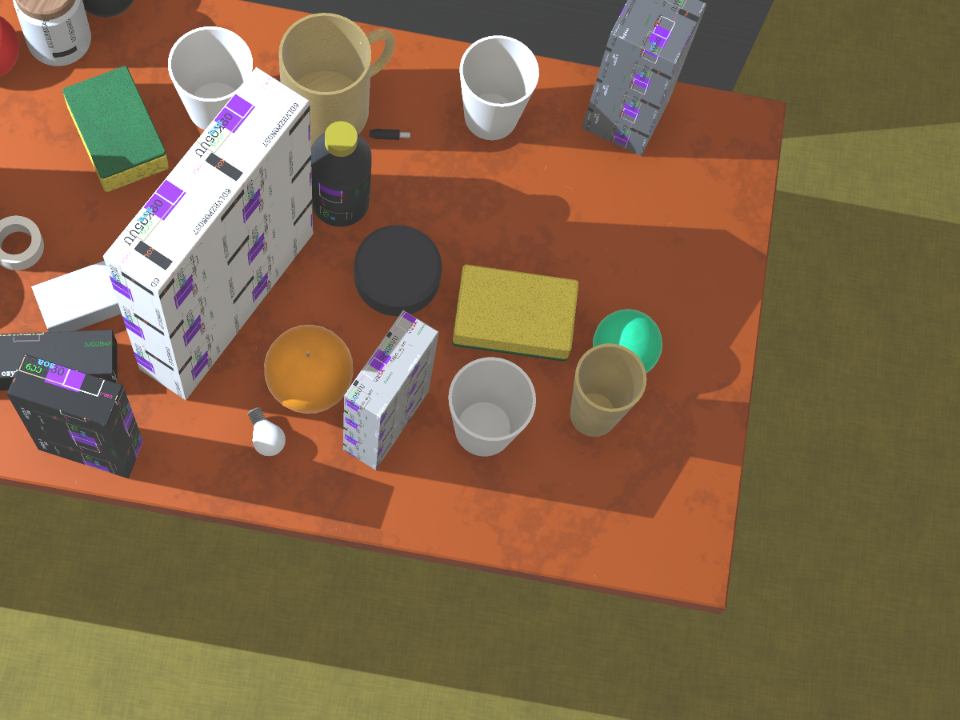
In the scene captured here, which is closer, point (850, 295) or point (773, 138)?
point (773, 138)

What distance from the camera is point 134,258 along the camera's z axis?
4.637 feet

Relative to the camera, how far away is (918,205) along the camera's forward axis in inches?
97.90

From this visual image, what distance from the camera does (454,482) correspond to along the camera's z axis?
65.79 inches

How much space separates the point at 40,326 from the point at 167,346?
213 mm

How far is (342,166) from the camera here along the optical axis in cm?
163.8

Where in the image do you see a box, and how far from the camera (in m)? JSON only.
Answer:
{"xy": [389, 390], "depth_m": 1.516}

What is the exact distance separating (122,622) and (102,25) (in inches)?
31.09

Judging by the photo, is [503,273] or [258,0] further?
[258,0]

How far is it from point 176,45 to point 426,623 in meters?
0.867

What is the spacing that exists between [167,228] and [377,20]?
960 millimetres

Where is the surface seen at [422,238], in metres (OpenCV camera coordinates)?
(-0.056, -0.118, 1.711)

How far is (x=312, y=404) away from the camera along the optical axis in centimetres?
163.0

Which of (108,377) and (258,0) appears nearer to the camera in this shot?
(108,377)

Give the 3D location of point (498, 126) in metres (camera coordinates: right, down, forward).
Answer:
(0.019, -0.232, 1.752)

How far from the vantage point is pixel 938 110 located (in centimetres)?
253.9

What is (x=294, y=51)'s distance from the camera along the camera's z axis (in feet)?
5.669

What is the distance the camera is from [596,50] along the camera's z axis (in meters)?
2.295
